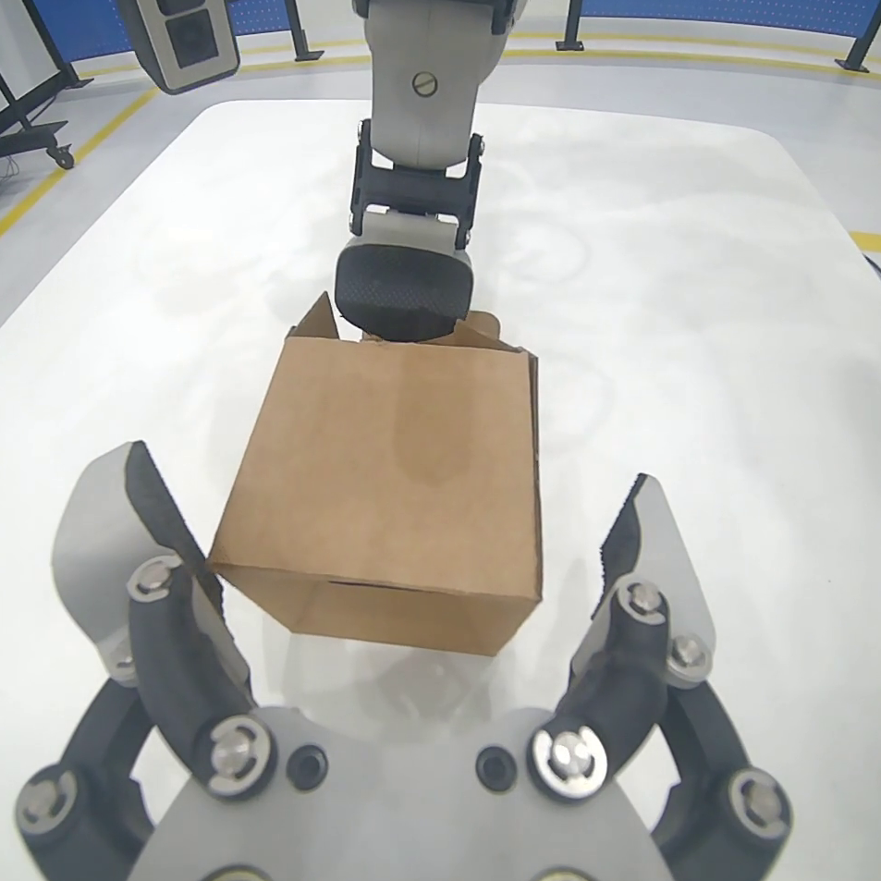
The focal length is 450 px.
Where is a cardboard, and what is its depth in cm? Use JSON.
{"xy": [383, 511], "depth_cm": 10.9}
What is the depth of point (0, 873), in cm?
13.0
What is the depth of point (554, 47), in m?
2.236
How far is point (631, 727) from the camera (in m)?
0.066
